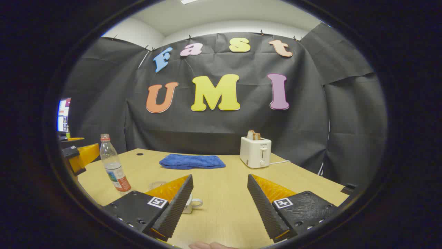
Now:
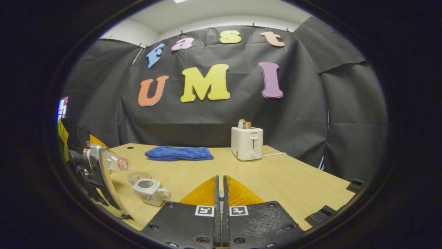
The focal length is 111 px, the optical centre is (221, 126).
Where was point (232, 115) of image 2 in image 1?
[241, 125]
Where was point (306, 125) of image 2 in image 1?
[308, 135]
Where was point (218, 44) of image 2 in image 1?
[227, 52]
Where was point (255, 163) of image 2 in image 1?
[263, 170]
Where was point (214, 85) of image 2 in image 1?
[224, 95]
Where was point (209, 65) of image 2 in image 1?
[219, 74]
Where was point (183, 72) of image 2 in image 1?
[193, 80]
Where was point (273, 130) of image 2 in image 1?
[278, 139]
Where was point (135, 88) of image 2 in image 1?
[143, 93]
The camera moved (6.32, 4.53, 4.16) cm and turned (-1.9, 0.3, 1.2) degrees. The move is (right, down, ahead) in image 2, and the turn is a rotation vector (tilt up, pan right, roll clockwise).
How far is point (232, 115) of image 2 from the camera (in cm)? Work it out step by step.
Match in image 1: (241, 125)
Lens distortion: small
With the camera's turn undone = (241, 125) rotated by (1.9, -0.3, -1.2) degrees = (240, 121)
Parallax in x = 240 − 232 = 8 px, too small to triangulate
Depth by eye ≈ 71.5 cm
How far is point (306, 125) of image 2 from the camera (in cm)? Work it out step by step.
Match in image 1: (308, 135)
Lens distortion: too large to triangulate
Depth by eye ≈ 60.3 cm
